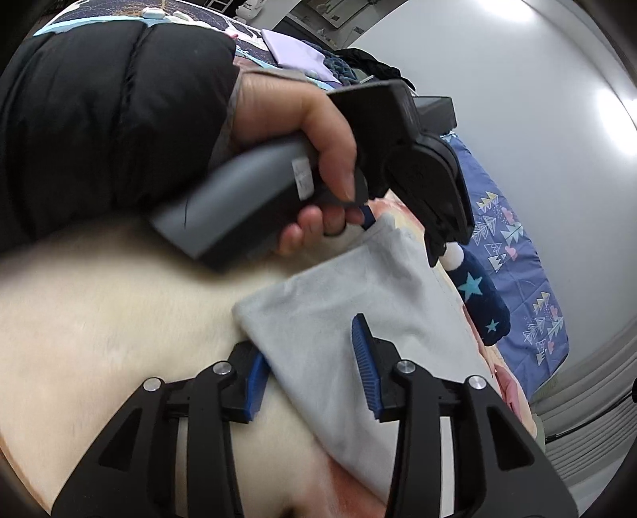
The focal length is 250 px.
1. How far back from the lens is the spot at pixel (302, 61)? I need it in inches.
23.8 inches.
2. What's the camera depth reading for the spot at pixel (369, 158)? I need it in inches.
5.1 inches.
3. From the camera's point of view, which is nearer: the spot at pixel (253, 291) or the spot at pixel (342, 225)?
The spot at pixel (253, 291).
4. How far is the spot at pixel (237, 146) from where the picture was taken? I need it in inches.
3.8 inches.
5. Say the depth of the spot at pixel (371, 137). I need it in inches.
4.6 inches.
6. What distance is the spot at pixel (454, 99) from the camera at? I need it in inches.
39.9 inches.
